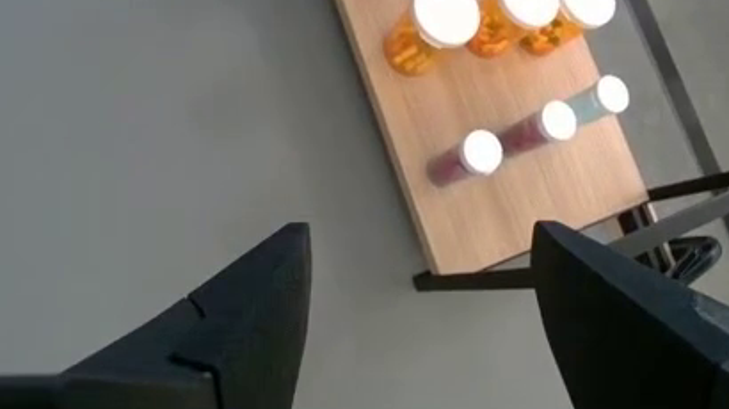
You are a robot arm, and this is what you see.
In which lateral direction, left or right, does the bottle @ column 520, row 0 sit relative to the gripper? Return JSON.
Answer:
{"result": "right"}
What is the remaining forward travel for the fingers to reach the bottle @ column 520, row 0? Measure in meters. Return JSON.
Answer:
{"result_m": 0.289}
